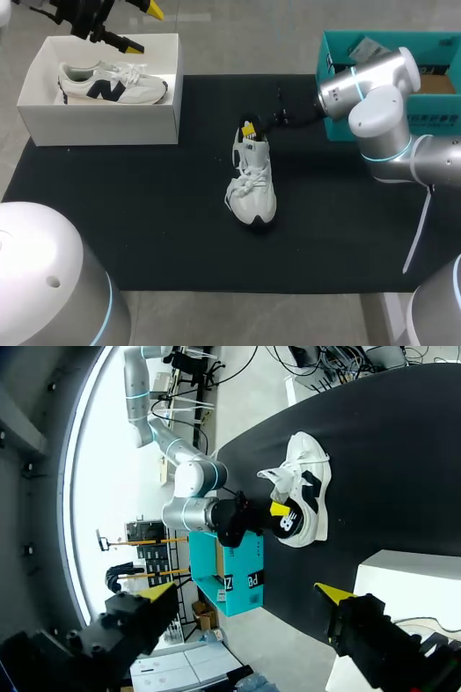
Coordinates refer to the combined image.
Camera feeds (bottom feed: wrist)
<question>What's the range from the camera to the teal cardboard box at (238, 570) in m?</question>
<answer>It's 0.59m away.</answer>
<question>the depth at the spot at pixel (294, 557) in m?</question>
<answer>Maybe 0.51m.</answer>
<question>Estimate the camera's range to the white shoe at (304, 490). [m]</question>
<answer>Around 0.38m.</answer>
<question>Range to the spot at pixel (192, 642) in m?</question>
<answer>2.87m or so.</answer>
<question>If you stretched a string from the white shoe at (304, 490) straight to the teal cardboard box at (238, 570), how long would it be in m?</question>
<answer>It's about 0.34m.</answer>
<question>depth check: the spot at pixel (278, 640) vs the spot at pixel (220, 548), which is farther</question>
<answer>It would be the spot at pixel (278, 640).</answer>
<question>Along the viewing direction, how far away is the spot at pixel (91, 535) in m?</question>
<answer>It's about 2.53m away.</answer>
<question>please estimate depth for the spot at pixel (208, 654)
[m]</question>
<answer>2.67m, roughly.</answer>
